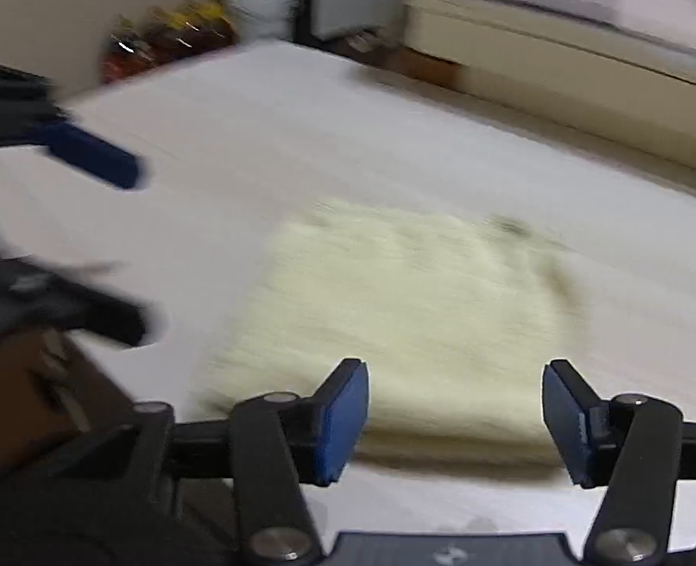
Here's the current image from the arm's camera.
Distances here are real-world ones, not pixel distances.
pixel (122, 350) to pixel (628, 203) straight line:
30.8 cm
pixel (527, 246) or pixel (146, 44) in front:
pixel (527, 246)
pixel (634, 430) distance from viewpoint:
8.2 cm
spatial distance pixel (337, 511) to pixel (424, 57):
44.3 cm
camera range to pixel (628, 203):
34.4 cm
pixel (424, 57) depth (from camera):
51.5 cm
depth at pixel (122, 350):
24.4 cm
